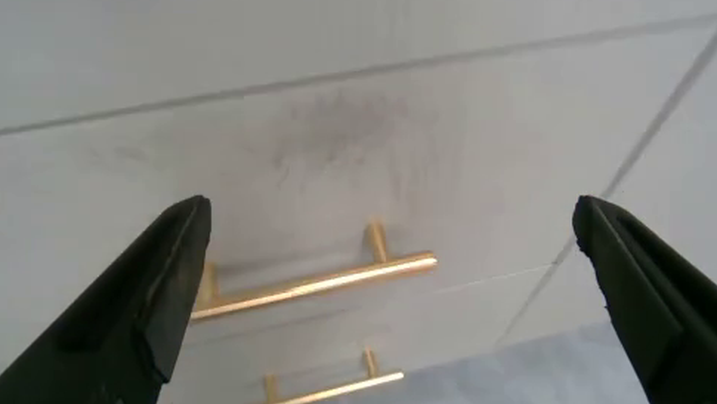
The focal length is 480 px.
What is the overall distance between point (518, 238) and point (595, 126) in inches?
4.11

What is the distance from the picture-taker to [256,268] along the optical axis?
0.884 ft

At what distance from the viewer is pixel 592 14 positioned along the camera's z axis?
0.192m

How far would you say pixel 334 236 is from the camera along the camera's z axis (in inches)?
10.45

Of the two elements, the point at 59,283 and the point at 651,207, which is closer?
the point at 59,283

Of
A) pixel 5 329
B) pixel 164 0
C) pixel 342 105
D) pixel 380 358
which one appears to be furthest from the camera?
pixel 380 358

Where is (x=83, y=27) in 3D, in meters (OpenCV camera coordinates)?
(-0.081, -0.051, 0.142)

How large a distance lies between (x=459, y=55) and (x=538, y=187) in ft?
0.413

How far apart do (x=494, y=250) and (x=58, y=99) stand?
27.3 cm

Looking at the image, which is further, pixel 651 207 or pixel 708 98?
pixel 651 207

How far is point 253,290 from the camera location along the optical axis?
287mm

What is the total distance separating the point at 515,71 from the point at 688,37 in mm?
87

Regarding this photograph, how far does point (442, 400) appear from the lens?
0.652m

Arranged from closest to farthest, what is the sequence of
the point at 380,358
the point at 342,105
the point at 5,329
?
1. the point at 342,105
2. the point at 5,329
3. the point at 380,358

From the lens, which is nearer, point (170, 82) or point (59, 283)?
point (170, 82)

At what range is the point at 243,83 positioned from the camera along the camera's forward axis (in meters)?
0.172

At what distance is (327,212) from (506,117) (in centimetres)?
9.8

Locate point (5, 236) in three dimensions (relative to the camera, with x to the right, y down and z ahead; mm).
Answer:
(-148, 14, 198)

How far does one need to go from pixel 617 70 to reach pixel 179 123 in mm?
192

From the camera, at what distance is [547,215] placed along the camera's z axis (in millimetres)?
317

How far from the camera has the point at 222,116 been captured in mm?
181

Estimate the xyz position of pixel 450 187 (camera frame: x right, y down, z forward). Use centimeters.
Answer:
(4.9, -0.8, 25.9)

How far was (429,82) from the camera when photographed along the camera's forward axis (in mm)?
196
